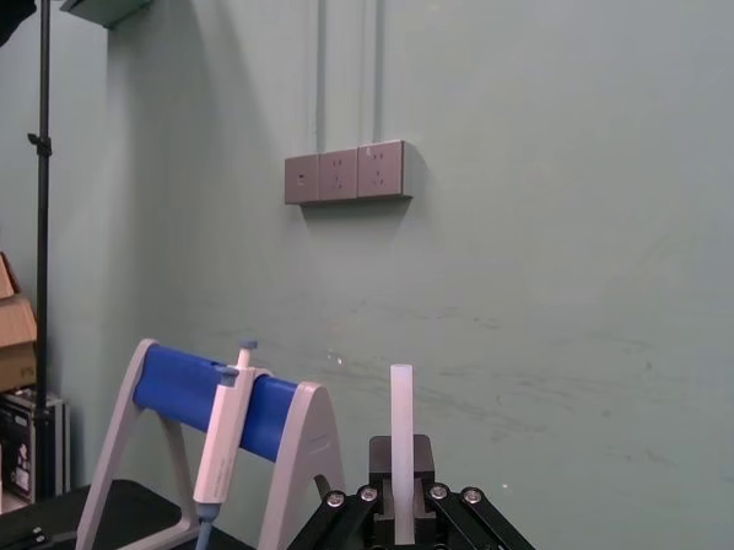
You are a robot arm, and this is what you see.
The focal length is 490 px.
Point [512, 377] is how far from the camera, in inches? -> 27.2 in
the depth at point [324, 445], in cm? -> 42.6 cm
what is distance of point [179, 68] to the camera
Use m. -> 1.171 m
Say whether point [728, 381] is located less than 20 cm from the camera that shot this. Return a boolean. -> False
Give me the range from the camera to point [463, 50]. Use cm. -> 72.7 cm
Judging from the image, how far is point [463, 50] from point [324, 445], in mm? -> 602 mm
